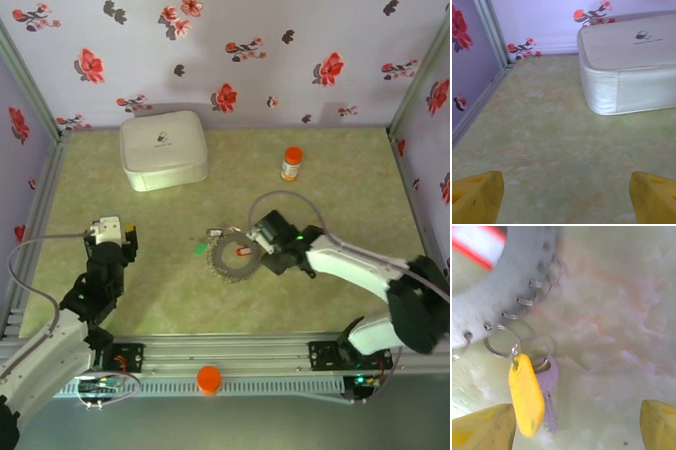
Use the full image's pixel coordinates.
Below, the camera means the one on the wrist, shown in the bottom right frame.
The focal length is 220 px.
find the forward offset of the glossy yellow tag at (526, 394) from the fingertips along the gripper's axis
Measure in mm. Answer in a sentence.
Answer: Ignoring sideways offset, the glossy yellow tag at (526, 394) is ahead of the fingertips along the gripper's pointing direction by 22 millimetres.
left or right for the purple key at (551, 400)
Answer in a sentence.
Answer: Measured against the claw, the purple key at (551, 400) lies left.
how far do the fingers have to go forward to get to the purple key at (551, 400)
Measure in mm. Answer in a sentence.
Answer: To be level with the purple key at (551, 400), the gripper must still advance 45 millimetres.
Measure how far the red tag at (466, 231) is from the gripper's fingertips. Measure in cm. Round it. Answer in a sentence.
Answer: The red tag at (466, 231) lies roughly 11 centimetres from the fingertips.
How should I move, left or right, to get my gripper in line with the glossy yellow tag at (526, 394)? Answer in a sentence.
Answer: In this image, the glossy yellow tag at (526, 394) sits on the gripper's left.
